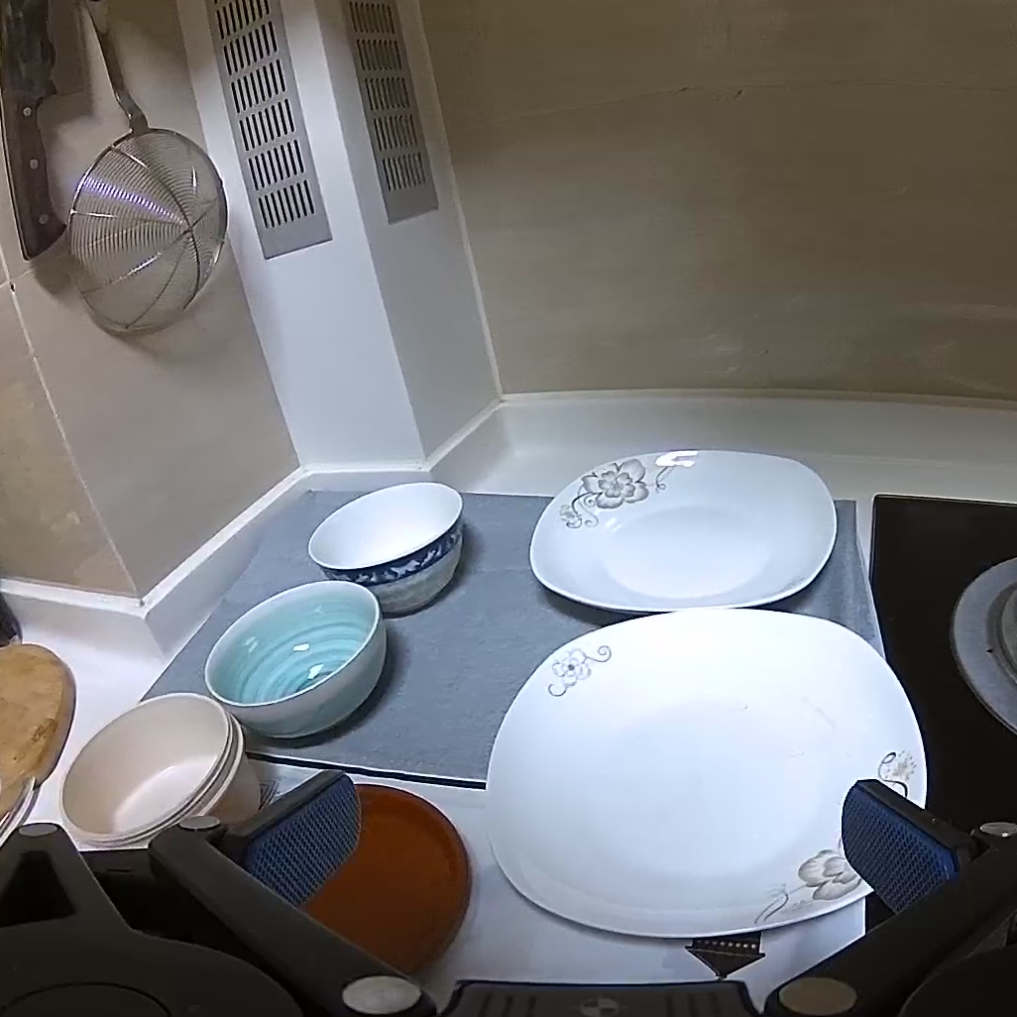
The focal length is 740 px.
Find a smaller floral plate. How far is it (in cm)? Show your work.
Location: (684, 529)
Edges: (531, 539), (837, 522)
Size in pixels = √((837 - 531)² + (539 - 522)²) = 306 px
Actual size ≈ 21.5 cm
Distance = focal length × actual size / size in pixels = 740 × 21.5 / 306 = 52.0 cm
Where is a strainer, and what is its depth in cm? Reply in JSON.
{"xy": [145, 232], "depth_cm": 39.2}
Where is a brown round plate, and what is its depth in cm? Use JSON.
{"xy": [402, 876], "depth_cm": 32.6}
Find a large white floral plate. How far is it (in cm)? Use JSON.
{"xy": [698, 771], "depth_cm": 35.6}
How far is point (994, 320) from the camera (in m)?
0.533
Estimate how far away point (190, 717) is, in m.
0.390
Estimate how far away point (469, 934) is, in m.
0.304
